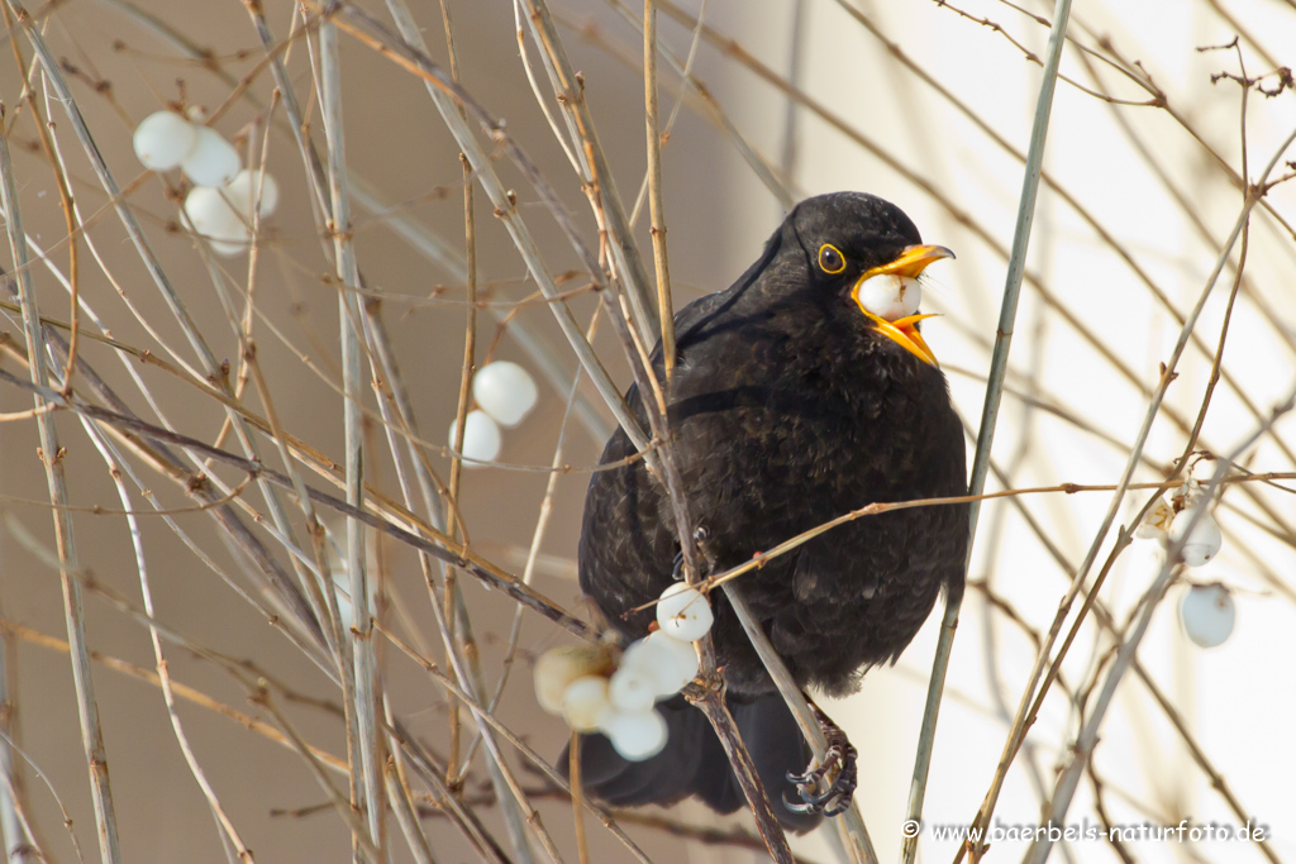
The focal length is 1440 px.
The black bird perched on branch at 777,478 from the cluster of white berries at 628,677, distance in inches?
3.7 inches
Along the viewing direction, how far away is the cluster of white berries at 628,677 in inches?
12.8 inches
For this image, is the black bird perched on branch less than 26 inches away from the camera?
yep
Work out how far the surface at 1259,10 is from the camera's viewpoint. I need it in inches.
19.8 inches
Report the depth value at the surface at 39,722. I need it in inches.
22.9 inches
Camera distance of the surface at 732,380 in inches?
16.1 inches
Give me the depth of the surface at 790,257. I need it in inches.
17.2 inches
